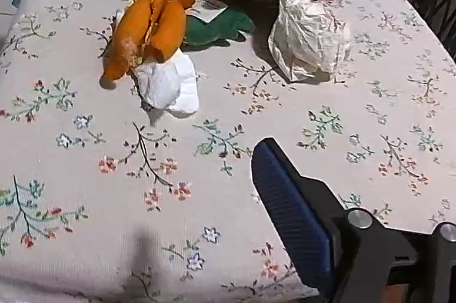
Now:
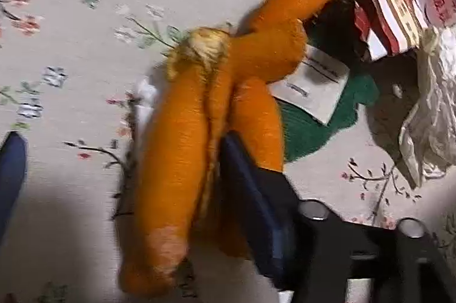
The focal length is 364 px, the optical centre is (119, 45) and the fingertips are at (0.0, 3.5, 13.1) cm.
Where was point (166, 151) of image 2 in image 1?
[130, 15]
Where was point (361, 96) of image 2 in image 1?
[240, 23]
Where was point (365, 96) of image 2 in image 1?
[243, 23]
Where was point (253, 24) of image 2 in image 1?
out of view
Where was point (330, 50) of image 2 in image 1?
out of view
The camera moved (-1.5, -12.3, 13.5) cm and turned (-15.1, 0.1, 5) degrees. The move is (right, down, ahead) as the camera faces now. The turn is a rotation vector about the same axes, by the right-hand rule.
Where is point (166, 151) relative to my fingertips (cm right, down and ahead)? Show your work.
In image 1: (130, 15)
Lens distortion: small
With the camera's turn undone = (130, 15) rotated by (15.1, -0.1, -5) degrees = (123, -87)
Disparity in y = -87 - 151 = -238 px
Pixels from centre = -87 - 45 = -132 px
Depth = (focal length * move down - pixels from centre * move ahead) / disparity = (364 * (-12.3) - (-132) * 13.5) / (-238) = (-4477.2 - (-1782)) / (-238) = -2695.2 / (-238) = 11.3 cm
Right of the camera = (x - centre x) * depth / focal length = (166 - 119) * 11.3 / 364 = 1.5 cm
Down from the camera = (y - centre y) * depth / focal length = (151 - 45) * 11.3 / 364 = 3.3 cm
Offset = (right, down, depth) - fingertips = (1.5, 3.3, 11.3) - (0.0, 3.5, 13.1) = (1.5, -0.2, -1.8) cm
Would closing now pinch that exact spot? yes
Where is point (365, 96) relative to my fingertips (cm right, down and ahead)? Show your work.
In image 1: (243, 23)
Lens distortion: large, but it has little effect on this depth
With the camera's turn undone = (243, 23) rotated by (15.1, -0.1, -5) degrees = (242, -89)
Disparity in y = -89 - 96 = -185 px
Pixels from centre = -89 - 45 = -134 px
Depth = (focal length * move down - pixels from centre * move ahead) / disparity = (364 * (-12.3) - (-134) * 13.5) / (-185) = (-4477.2 - (-1809)) / (-185) = -2668.2 / (-185) = 14.4 cm
Right of the camera ~ 11.7 cm
Down from the camera ~ 2.4 cm
Offset = (right, down, depth) - fingertips = (11.7, 2.4, 14.4) - (0.0, 3.5, 13.1) = (11.7, -1.1, 1.3) cm
Would closing now pinch that exact spot? no
